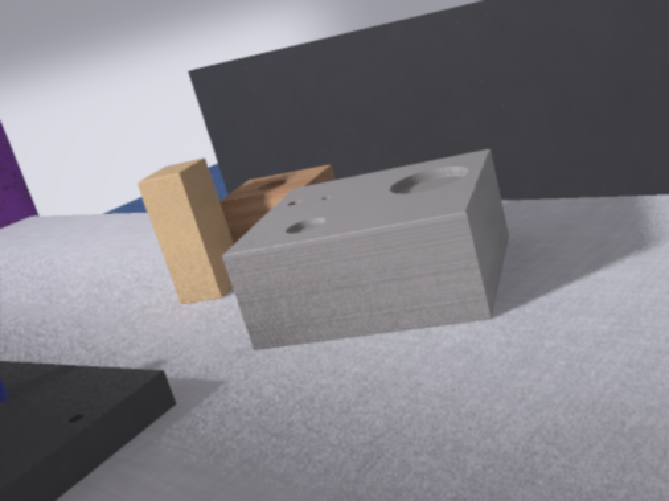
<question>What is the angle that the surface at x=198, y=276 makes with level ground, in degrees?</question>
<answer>90</answer>
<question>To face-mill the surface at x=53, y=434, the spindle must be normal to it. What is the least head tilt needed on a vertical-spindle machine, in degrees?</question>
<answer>0</answer>
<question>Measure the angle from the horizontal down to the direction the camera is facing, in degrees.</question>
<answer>17</answer>
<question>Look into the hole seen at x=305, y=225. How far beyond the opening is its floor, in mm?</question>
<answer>4</answer>
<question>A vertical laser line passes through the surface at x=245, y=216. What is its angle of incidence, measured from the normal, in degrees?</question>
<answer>90</answer>
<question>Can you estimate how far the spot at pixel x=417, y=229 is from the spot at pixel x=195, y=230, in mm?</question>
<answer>198</answer>
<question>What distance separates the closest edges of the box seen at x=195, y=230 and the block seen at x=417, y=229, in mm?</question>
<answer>61</answer>
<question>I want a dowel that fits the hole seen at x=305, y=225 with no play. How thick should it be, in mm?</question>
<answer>24</answer>
